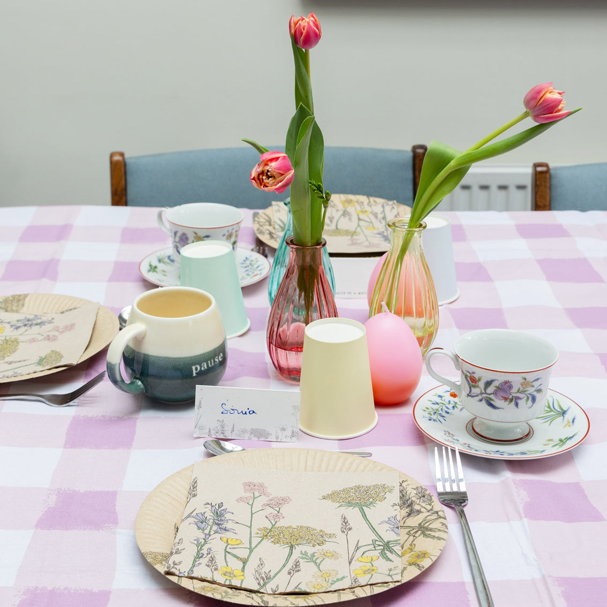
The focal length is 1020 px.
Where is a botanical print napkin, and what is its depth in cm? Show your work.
Position in the image: (289, 529)
Edges: (177, 531), (398, 529)
Size in pixels = sqrt((398 - 177)^2 + (531 - 529)^2) = 221 px
Physical size: about 16.3 cm
Depth = focal length * physical size / size in pixels = 1020 * 16.3 / 221 = 75.2 cm
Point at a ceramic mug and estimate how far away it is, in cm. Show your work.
Position in the image: (499, 380)
Edges: (480, 330), (524, 438)
Size in pixels = sqrt((524 - 480)^2 + (438 - 330)^2) = 117 px
Physical size: about 9.9 cm
Depth = focal length * physical size / size in pixels = 1020 * 9.9 / 117 = 86.3 cm
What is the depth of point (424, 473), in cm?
84.3
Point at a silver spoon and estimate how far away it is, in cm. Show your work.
Position in the image: (234, 448)
Edges: (204, 445), (372, 454)
Size in pixels = sqrt((372 - 204)^2 + (454 - 445)^2) = 168 px
Physical size: about 14.1 cm
Depth = focal length * physical size / size in pixels = 1020 * 14.1 / 168 = 85.6 cm
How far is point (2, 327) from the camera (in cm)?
103.2
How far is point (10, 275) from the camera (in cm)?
122.3
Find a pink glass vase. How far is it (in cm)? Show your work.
Position in the image: (297, 306)
Edges: (281, 376), (323, 238)
Size in pixels = sqrt((323 - 281)^2 + (376 - 238)^2) = 144 px
Physical size: about 13.4 cm
Depth = focal length * physical size / size in pixels = 1020 * 13.4 / 144 = 94.9 cm
